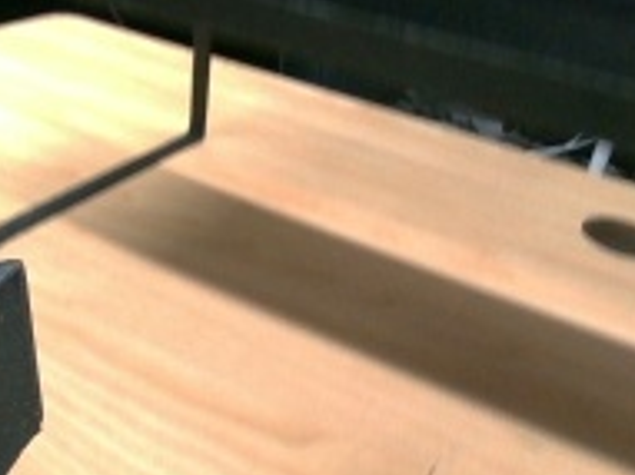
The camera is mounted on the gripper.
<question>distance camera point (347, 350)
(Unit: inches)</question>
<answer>about 8.7 in</answer>
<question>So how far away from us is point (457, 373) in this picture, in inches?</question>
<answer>about 8.6 in</answer>
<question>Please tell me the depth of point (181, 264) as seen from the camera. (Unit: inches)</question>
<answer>about 9.8 in</answer>
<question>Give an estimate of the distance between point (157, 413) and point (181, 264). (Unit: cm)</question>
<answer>about 7.0 cm</answer>
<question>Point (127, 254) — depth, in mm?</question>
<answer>about 249 mm</answer>
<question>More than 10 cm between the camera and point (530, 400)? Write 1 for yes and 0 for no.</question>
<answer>1</answer>
